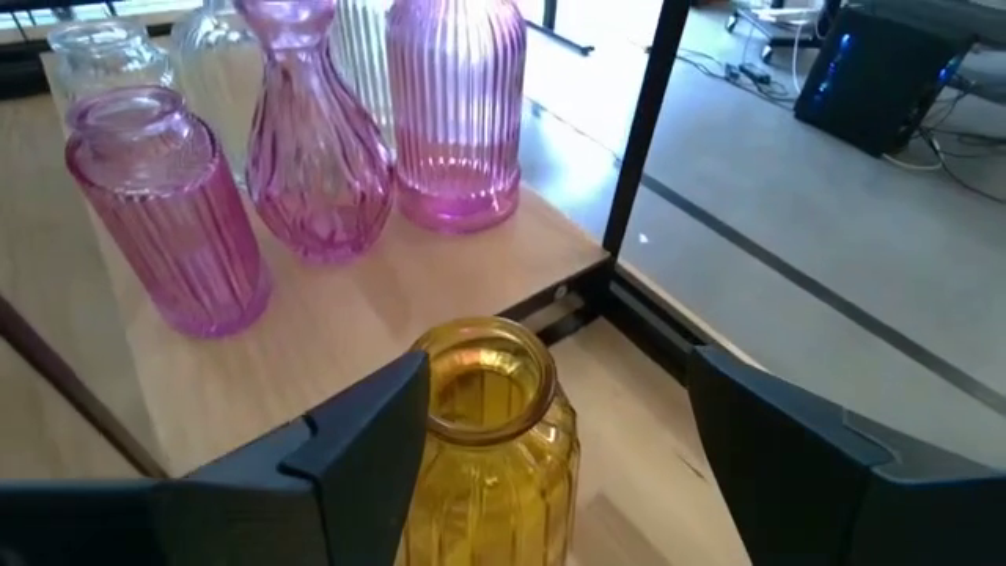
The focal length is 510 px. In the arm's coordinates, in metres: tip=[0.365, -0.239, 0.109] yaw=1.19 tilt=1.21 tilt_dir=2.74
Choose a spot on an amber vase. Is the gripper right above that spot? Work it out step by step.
Amber vase: pixel (491, 513)
Spot straight below the gripper: (555, 406)
Gap right in the image ≈ -0.013 m
Gap up in the image ≈ -0.015 m
Image right, in the arm's axes = (cos(yaw), sin(yaw)) = (cos(1.19), sin(1.19)) = (0.372, 0.928)
Image up, in the arm's axes = (-sin(yaw), cos(yaw)) = (-0.928, 0.372)
Move = gap right × image right + gap up × image up = -0.013 × (0.372, 0.928) + (-0.015) × (-0.928, 0.372) = (0.009, -0.018) m
New position = tip + move = (0.365, -0.239) + (0.009, -0.018) = (0.374, -0.257) m
Distance to move = √(0.009² + (-0.018)²) = 0.02012 m
Lined up (within 0.02 m)? 0.02012 ≥ 0.02, so no
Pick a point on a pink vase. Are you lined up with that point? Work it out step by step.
Pink vase: pixel (148, 167)
Spot straight below the gripper: (555, 406)
Gap right in the image ≈ -0.125 m
Gap up in the image ≈ 0.074 m
Image right, in the arm's axes = (cos(yaw), sin(yaw)) = (cos(1.19), sin(1.19)) = (0.372, 0.928)
Image up, in the arm's axes = (-sin(yaw), cos(yaw)) = (-0.928, 0.372)
Move = gap right × image right + gap up × image up = -0.125 × (0.372, 0.928) + 0.074 × (-0.928, 0.372) = (-0.115, -0.088) m
New position = tip + move = (0.365, -0.239) + (-0.115, -0.088) = (0.250, -0.327) m
Distance to move = √((-0.115)² + (-0.088)²) = 0.145 m
Lined up (within 0.02 m)? 0.145 ≥ 0.02, so no
